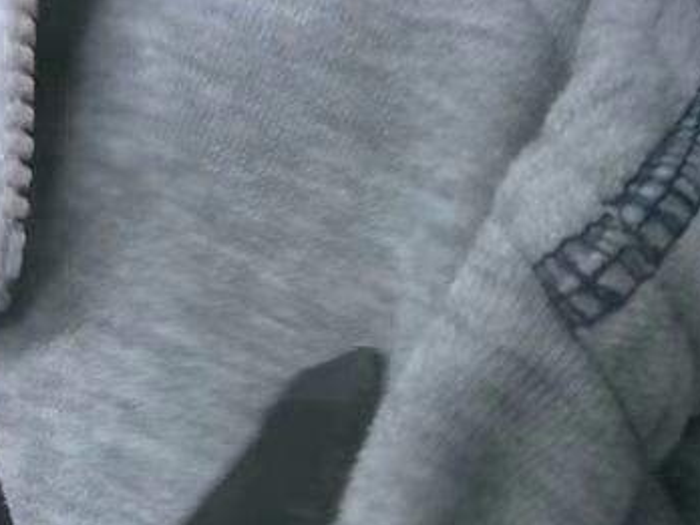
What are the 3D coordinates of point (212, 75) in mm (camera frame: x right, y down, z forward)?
(-17, -23, 103)

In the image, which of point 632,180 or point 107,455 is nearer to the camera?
point 632,180

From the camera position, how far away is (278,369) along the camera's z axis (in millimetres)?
99

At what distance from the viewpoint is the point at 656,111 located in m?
0.072

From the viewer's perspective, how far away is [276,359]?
99mm

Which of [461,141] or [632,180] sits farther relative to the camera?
[461,141]

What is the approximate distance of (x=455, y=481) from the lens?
63 mm

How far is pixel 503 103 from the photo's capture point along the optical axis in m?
0.095

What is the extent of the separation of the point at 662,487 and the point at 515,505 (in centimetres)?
2.4

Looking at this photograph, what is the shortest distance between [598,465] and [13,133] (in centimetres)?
8.0

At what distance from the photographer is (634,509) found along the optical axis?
7.1 cm

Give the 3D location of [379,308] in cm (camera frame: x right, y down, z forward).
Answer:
(0.4, 0.6, 9.7)

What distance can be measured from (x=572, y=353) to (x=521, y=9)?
4.9cm

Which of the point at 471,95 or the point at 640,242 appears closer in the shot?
the point at 640,242

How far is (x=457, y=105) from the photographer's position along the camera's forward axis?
9.7 cm

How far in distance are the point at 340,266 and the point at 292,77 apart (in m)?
0.024

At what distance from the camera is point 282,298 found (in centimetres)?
10.1

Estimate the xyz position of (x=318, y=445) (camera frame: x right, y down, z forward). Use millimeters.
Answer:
(-3, 17, 72)

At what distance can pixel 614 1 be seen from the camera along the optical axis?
0.266 feet

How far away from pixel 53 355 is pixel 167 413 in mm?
18

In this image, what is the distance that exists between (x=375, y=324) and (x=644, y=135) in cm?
4.0
